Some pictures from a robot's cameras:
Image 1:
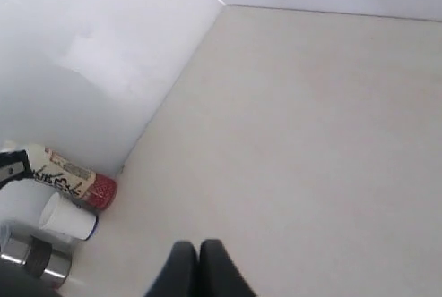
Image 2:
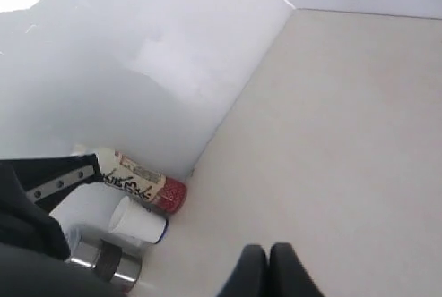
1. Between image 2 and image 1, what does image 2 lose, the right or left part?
right
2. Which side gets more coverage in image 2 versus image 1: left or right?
left
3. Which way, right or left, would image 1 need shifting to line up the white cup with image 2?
right
